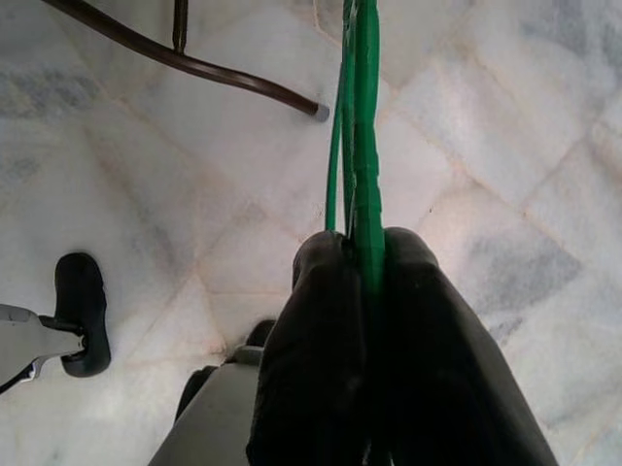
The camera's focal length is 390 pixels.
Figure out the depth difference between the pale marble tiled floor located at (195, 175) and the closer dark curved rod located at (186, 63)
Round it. approx. 13 centimeters
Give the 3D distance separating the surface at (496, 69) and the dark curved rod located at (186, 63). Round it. approx. 49 centimeters
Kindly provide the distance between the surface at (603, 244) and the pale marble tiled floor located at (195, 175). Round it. approx. 68 centimeters
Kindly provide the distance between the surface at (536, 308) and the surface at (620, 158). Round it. approx. 29 centimeters
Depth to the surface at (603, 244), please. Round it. approx. 64 centimeters
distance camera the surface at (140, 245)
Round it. approx. 63 centimeters
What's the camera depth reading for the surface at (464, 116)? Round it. approx. 64 centimeters
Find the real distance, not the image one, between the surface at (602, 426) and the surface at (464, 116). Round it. approx. 55 centimeters
